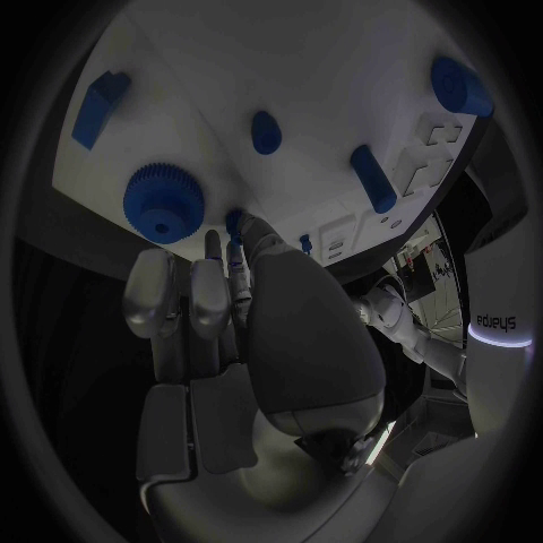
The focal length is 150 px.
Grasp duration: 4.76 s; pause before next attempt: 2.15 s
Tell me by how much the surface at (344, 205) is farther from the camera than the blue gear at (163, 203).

7.6 cm.

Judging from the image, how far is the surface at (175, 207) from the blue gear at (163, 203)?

0.9 cm.

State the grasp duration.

The grasp duration was 4.76 s.

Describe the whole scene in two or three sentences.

A grey and silver robotic hand reaches toward a pale work surface with several blue parts on it. Another white robot arm is visible on the right, and the surroundings are dark. The view is rounded and distorted, as if taken through a fisheye lens.

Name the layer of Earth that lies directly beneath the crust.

The mantle

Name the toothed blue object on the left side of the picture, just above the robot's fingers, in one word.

Gear

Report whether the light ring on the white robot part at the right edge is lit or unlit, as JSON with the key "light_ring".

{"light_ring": "lit"}

